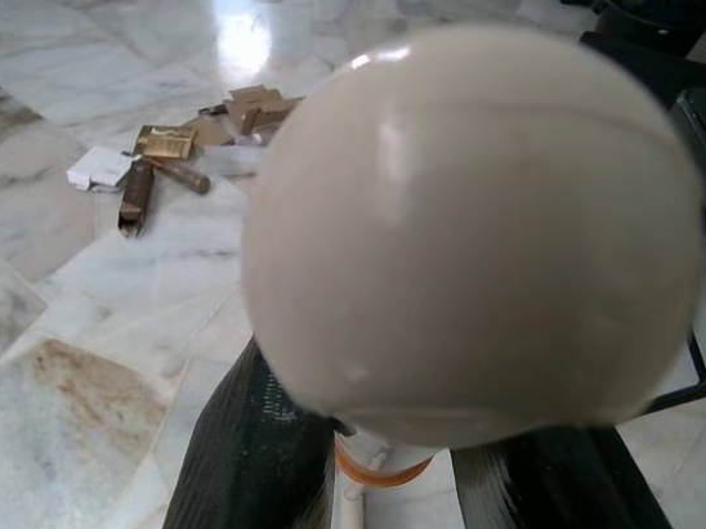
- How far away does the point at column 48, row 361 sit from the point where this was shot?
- 34.2 in
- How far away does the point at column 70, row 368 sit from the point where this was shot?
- 34.0 in
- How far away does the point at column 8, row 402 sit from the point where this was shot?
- 32.2 in
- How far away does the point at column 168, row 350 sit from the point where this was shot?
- 35.4 in
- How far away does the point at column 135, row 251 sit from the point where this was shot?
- 40.8 in
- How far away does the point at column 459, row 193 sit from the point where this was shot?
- 2.4 in
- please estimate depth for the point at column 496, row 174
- 2.4 in
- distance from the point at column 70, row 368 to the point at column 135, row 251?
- 10.5 in
